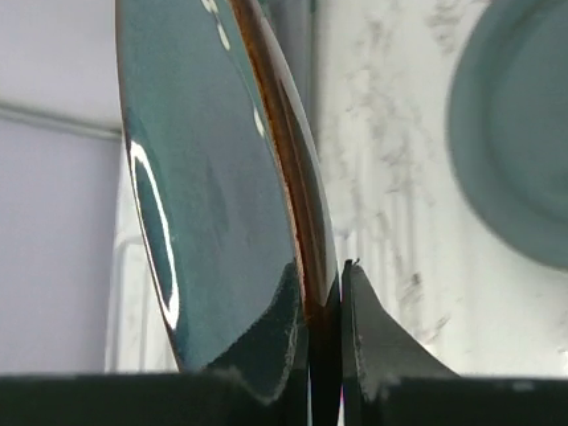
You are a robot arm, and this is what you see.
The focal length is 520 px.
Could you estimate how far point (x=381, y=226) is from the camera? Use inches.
17.5in
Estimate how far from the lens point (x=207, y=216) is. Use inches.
8.6in
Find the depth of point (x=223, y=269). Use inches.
8.4in
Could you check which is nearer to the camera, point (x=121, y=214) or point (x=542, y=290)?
Point (x=542, y=290)
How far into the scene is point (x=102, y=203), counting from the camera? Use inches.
40.3in
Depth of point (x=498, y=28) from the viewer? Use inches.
13.9in
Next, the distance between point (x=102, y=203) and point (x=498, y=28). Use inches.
33.1in
